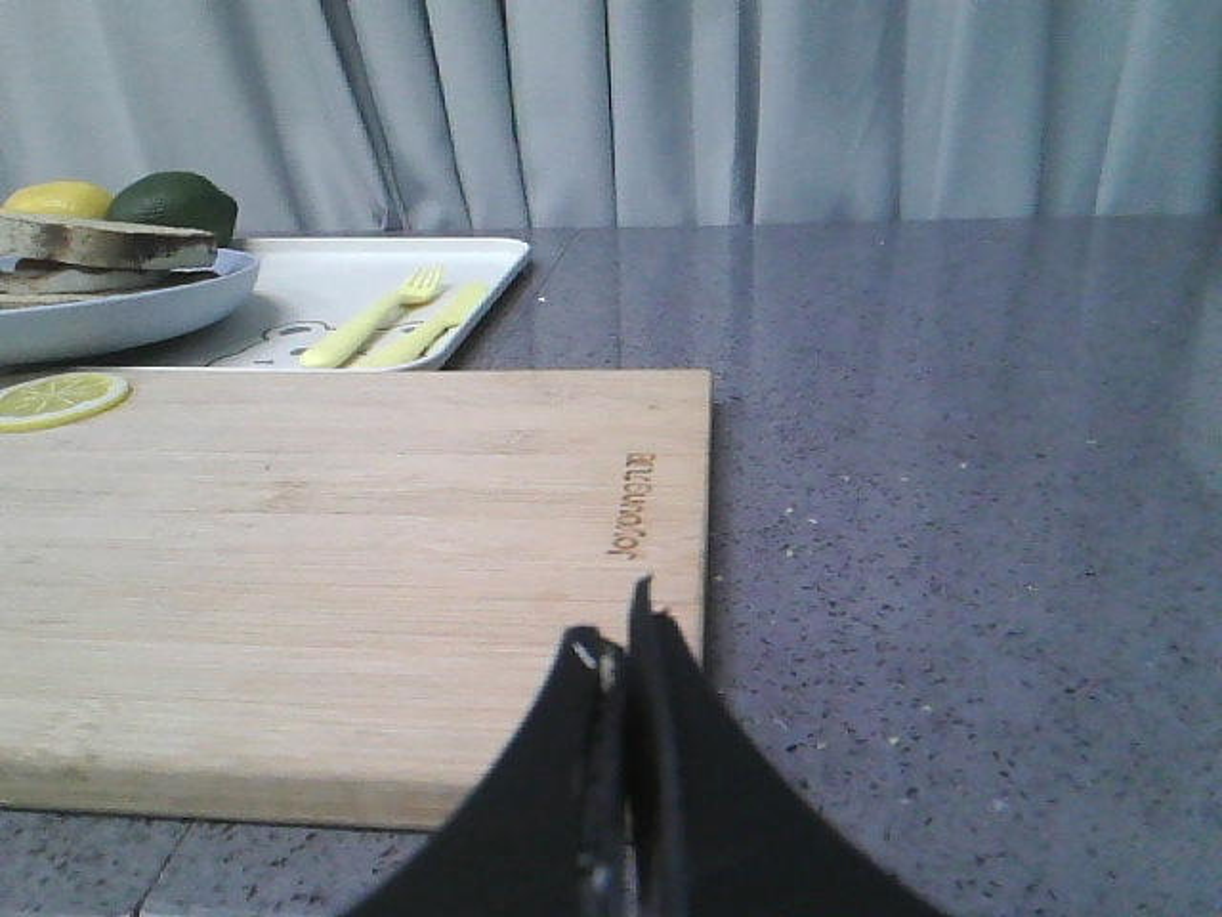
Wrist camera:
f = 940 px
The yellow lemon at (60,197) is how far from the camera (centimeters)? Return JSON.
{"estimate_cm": 64.1}
